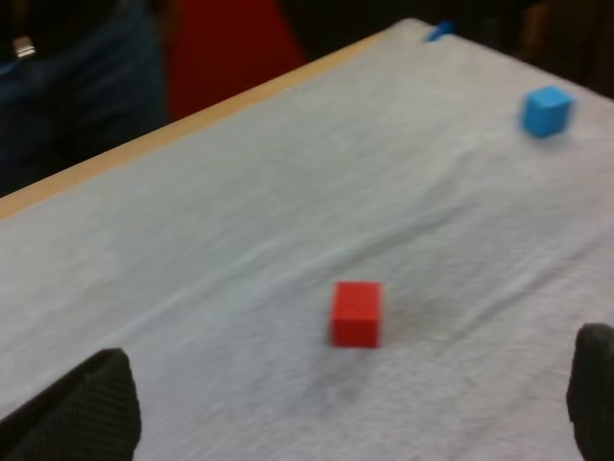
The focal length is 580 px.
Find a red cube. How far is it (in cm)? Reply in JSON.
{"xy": [355, 313], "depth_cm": 46.6}
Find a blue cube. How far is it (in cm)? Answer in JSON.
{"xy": [547, 109], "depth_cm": 65.1}
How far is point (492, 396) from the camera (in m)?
0.45
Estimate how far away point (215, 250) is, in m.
0.59
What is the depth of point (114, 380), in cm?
8.9
